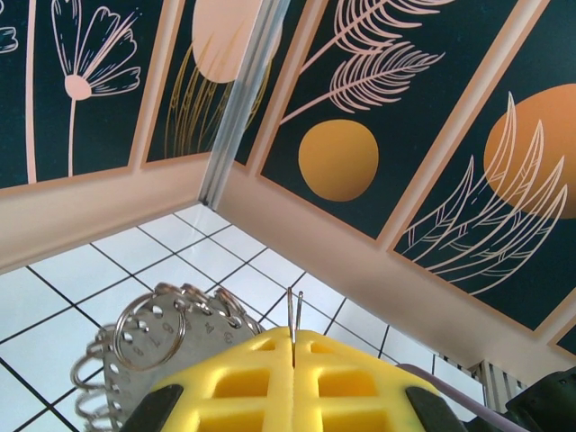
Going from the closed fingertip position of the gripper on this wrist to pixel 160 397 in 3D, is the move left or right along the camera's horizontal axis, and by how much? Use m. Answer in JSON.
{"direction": "left", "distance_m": 0.023}

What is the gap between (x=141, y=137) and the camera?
61.4 cm

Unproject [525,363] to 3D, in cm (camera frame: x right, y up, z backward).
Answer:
(48.6, -29.5, -71.7)

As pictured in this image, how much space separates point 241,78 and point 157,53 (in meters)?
0.255

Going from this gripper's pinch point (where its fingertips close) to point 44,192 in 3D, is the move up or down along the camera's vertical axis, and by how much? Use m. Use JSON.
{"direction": "up", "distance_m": 0.071}

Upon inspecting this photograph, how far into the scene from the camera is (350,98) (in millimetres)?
723

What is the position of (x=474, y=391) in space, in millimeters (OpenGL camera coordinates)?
(346, -318, -647)

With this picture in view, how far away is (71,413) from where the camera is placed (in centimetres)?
36.5

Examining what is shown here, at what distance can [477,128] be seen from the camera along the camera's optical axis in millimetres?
645

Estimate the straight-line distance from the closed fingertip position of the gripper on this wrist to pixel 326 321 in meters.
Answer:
0.586

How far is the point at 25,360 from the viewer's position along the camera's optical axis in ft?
1.284

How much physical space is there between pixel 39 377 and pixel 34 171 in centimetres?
26.0

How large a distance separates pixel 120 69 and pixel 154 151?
18.2cm

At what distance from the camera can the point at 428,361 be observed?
66.9cm

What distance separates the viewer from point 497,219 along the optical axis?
0.672 meters

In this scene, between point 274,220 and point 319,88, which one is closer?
point 319,88

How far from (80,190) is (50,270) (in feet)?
0.423

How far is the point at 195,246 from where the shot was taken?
0.696 m

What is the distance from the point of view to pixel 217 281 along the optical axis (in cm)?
63.2

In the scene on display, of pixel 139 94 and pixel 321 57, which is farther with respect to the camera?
pixel 321 57

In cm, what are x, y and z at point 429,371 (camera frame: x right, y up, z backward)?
(26.3, -28.1, -64.7)

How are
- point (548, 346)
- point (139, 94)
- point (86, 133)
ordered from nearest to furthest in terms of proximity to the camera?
point (86, 133), point (139, 94), point (548, 346)

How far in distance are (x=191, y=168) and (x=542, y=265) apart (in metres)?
0.736

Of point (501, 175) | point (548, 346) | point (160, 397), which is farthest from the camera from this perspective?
point (548, 346)

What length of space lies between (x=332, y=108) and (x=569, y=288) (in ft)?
1.855

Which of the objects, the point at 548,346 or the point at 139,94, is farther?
the point at 548,346

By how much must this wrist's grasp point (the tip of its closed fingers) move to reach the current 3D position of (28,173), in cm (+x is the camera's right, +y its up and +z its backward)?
(-34.1, 9.3, -37.0)
